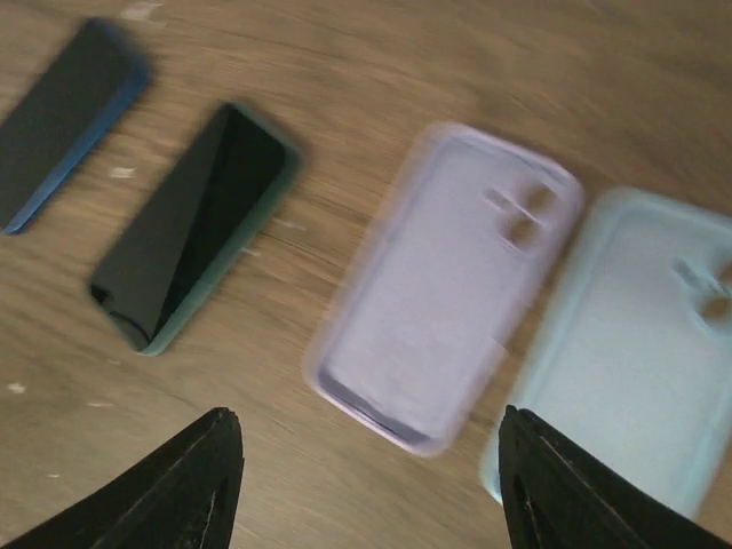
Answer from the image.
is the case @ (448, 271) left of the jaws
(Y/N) N
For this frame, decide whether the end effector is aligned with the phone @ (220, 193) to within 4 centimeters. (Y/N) N
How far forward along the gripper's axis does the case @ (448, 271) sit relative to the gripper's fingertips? The case @ (448, 271) is 12.9 centimeters ahead.
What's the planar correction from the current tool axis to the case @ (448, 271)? It's 3.9 centimeters right and 2.1 centimeters down in the gripper's frame.
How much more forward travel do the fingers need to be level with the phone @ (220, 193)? 17.6 centimeters more.
